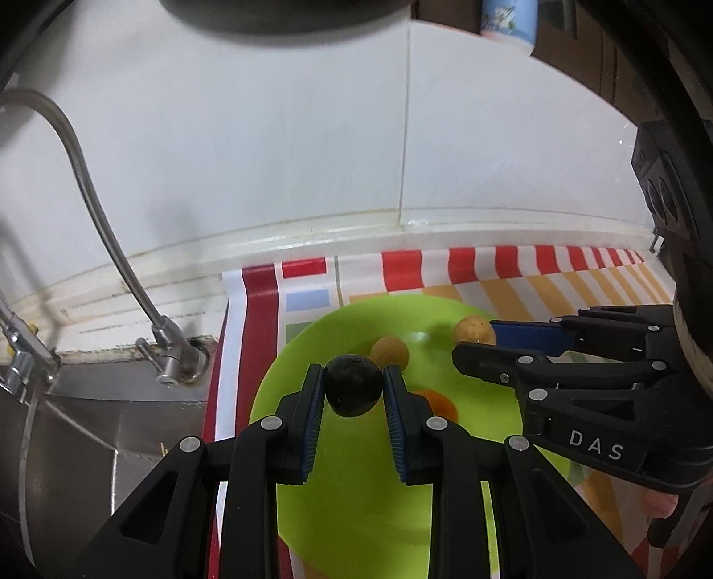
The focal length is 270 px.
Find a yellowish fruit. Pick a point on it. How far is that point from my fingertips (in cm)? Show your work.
Where the fingertips would meet: at (352, 373), depth ≈ 13.1 cm
Yellowish fruit: at (390, 350), depth ≈ 18.2 cm
Forward = object depth - fingertip depth = 18.2 - 13.1 = 5.1 cm
Right of the fingertips ≈ 2.5 cm
Down from the fingertips ≈ -0.2 cm
Straight-line distance = √(forward² + right² + down²) = √(5.1² + 2.5² + (-0.2)²) = 5.7 cm
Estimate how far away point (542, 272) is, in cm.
28.4
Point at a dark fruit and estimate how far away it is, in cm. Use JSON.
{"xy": [352, 378], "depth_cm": 10.7}
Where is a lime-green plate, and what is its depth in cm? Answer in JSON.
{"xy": [355, 523], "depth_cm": 11.6}
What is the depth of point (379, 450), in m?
0.152
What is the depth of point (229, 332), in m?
0.228
